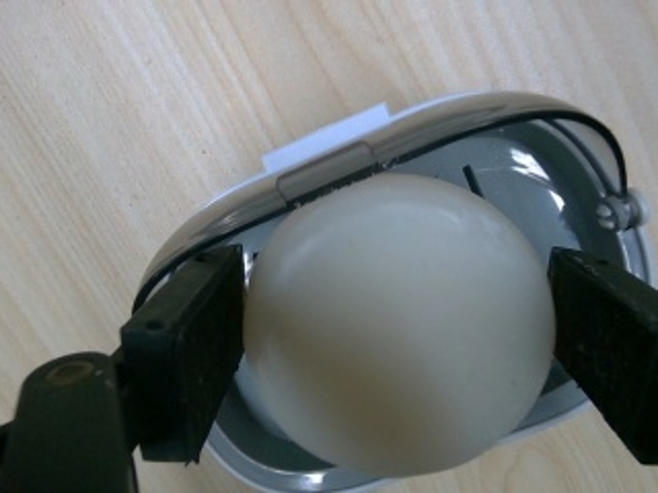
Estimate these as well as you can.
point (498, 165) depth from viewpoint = 4.4in.
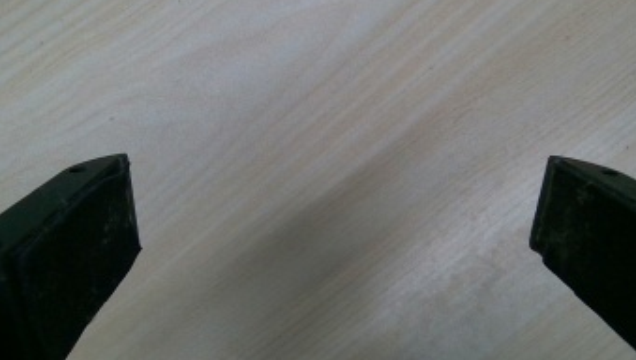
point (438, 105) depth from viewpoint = 5.9in.
